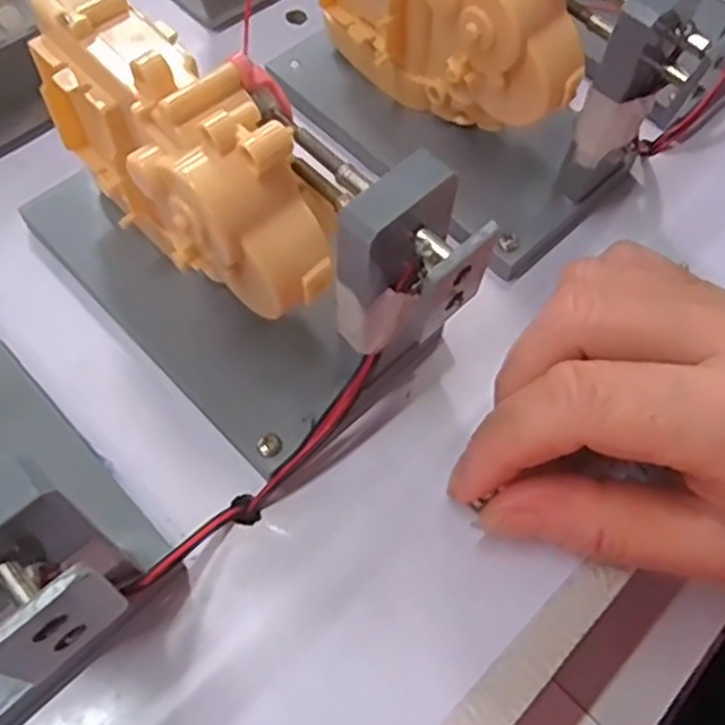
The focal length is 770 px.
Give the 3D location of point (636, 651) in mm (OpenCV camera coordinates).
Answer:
(93, 98, 265)

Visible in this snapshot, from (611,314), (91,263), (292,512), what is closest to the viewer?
(611,314)

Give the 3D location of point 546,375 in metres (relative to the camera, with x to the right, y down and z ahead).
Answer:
(0.045, 0.003, 0.187)

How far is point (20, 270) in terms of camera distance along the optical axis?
245mm

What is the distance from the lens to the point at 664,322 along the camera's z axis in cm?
18.5

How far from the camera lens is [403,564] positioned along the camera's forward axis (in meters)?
0.208

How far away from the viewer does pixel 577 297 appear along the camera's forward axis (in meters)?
0.191

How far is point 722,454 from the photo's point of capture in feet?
0.563

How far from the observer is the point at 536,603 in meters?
0.205

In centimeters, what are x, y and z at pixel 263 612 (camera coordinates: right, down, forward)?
(-2.5, 6.3, 20.2)

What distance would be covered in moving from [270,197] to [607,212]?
0.466 ft

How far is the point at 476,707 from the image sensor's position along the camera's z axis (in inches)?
7.63

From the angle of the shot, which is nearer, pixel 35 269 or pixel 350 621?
pixel 350 621

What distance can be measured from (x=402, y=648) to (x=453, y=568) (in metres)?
0.024

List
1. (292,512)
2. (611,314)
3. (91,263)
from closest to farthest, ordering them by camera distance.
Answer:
1. (611,314)
2. (292,512)
3. (91,263)

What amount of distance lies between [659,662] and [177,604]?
164 millimetres

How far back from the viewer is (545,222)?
25.2 centimetres

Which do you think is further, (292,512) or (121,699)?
(292,512)

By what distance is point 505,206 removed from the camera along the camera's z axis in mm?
253

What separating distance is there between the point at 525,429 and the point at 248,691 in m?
0.093

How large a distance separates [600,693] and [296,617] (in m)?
0.121

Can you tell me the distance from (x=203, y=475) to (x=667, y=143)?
203mm
